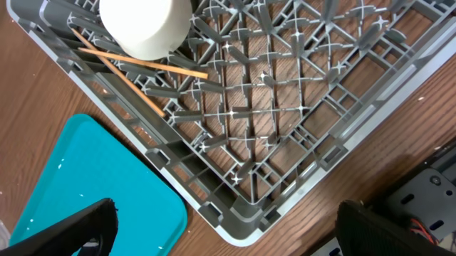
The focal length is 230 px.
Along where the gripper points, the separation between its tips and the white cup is 9.1 inches.
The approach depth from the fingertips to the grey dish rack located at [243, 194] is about 7.9 inches.
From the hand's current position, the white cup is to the left.
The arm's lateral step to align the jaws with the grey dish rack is 1.0 inches to the right.
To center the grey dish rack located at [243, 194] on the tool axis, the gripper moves 1.0 inches to the right and 6.4 inches down.
